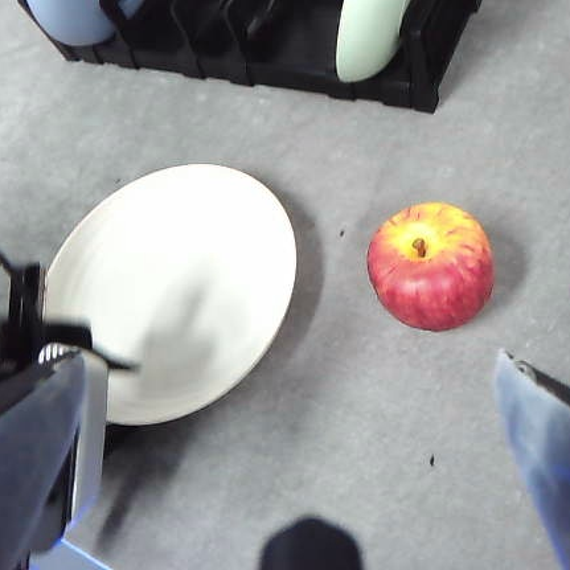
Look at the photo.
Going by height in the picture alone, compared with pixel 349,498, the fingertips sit higher.
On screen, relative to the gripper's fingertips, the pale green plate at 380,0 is higher.
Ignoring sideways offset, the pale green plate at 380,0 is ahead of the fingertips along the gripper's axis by 10.4 in.
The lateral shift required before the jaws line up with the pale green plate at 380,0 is 1.8 in to the right.
